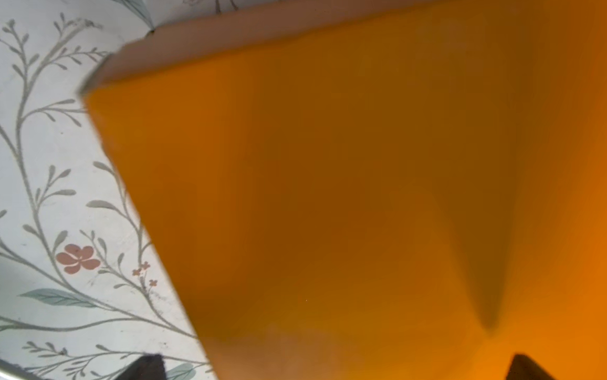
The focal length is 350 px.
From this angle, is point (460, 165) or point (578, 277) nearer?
point (460, 165)

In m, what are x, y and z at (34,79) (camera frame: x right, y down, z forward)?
(-0.102, -0.040, 0.142)

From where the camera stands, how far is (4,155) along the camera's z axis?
0.149 meters

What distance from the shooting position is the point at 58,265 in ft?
0.571

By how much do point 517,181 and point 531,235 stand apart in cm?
1.8

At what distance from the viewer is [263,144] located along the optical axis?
0.233 feet

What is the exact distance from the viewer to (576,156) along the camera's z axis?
0.094 metres

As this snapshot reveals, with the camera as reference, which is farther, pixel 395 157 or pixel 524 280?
pixel 524 280

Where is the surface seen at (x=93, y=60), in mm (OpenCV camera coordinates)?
(-83, -48, 145)

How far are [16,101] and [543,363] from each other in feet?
0.699

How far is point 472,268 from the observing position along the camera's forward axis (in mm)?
96

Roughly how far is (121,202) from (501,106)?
161mm

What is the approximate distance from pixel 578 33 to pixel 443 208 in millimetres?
54

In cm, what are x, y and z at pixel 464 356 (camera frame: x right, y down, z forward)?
(5.0, 4.7, 10.6)

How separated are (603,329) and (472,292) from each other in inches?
2.75

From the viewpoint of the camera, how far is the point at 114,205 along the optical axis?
0.171m

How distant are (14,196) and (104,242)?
0.126 feet

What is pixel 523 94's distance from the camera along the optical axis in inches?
3.28

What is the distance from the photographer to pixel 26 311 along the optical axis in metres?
0.179

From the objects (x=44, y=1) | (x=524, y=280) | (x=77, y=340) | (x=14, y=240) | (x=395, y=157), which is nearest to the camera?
(x=395, y=157)

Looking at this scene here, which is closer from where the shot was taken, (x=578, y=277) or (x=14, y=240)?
(x=578, y=277)

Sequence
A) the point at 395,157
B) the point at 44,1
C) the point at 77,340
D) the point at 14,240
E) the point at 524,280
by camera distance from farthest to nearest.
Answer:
the point at 77,340, the point at 14,240, the point at 44,1, the point at 524,280, the point at 395,157

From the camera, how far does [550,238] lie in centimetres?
10.1
